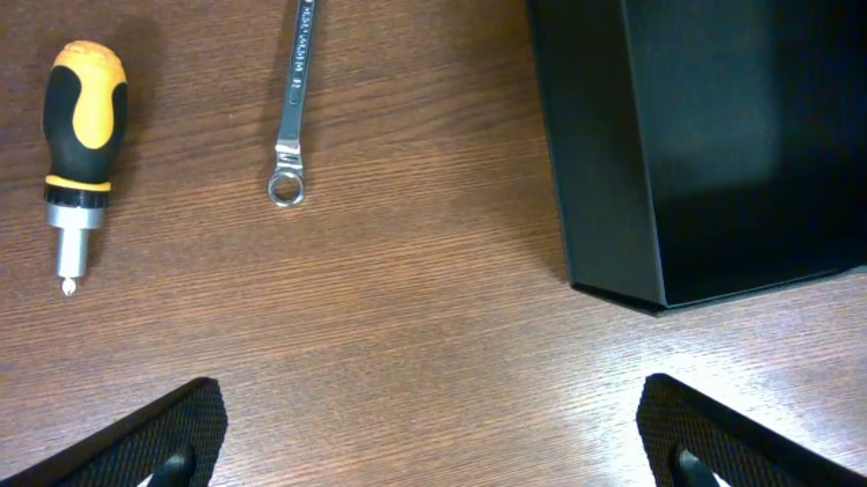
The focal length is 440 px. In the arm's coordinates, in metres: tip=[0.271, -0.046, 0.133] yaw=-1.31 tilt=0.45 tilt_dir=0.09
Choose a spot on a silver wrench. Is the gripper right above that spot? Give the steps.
Silver wrench: at (290, 164)
Spot straight below the gripper: (410, 302)
Gap right in the picture ≈ -0.061 m
Gap up in the picture ≈ 0.072 m
Picture right, in the arm's axes = (cos(yaw), sin(yaw)) = (cos(-1.31), sin(-1.31)) = (0.258, -0.966)
Picture up, in the arm's axes = (-sin(yaw), cos(yaw)) = (0.966, 0.258)
Move = gap right × picture right + gap up × picture up = -0.061 × (0.258, -0.966) + 0.072 × (0.966, 0.258) = (0.054, 0.078) m
Target = tip + move = (0.271, -0.046) + (0.054, 0.078) = (0.325, 0.032) m
Distance to move = √(0.054² + 0.078²) = 0.095 m
Lined up (within 0.02 m)? 0.095 ≥ 0.02, so no
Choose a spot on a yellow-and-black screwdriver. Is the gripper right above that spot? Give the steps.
Yellow-and-black screwdriver: at (86, 94)
Spot straight below the gripper: (410, 302)
Gap right in the picture ≈ -0.145 m
Gap up in the picture ≈ 0.098 m
Picture right, in the arm's axes = (cos(yaw), sin(yaw)) = (cos(-1.31), sin(-1.31)) = (0.258, -0.966)
Picture up, in the arm's axes = (-sin(yaw), cos(yaw)) = (0.966, 0.258)
Move = gap right × picture right + gap up × picture up = -0.145 × (0.258, -0.966) + 0.098 × (0.966, 0.258) = (0.057, 0.165) m
Target = tip + move = (0.271, -0.046) + (0.057, 0.165) = (0.328, 0.119) m
Distance to move = √(0.057² + 0.165²) = 0.175 m
Lined up (within 0.02 m)? 0.175 ≥ 0.02, so no
